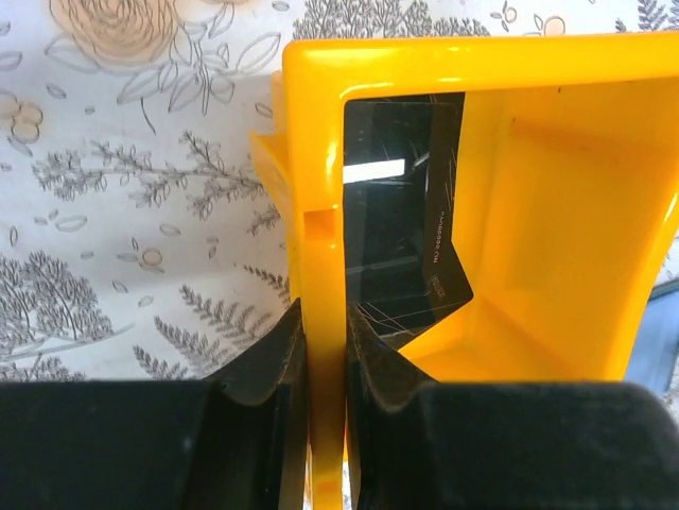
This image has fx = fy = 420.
Compared to pixel column 187, row 17, how much farther from the lens is pixel column 489, row 315? Answer in mm. Tell me briefly.
By about 67 mm.
Compared to pixel column 566, row 74, how much farther from the lens is pixel column 497, row 145? Answer in mm. Tell me briefly.
By about 92 mm.
Compared to pixel column 343, row 283, how much farther from the lens is pixel column 574, row 356? Answer in mm. Tell me briefly.
By about 68 mm.
What's the camera's distance to pixel column 80, row 239? Answer in mm. Tell me briefly.
About 164 mm from the camera.
What is the direct line distance between pixel column 489, row 315 and pixel column 574, row 356? Answer in mm. Tell me briefly.
50 mm or so.
How far are pixel column 566, row 74 and pixel column 80, row 239 from each other? Answer in mm. Tell me briefly.
Around 172 mm, point to point.
